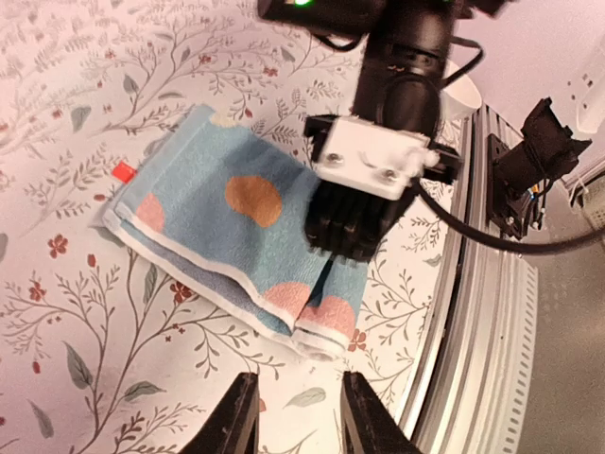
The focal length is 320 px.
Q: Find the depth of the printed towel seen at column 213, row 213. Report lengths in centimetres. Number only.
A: 21.8
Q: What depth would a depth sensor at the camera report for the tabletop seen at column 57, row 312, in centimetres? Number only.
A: 16.2
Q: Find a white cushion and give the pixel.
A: not in view
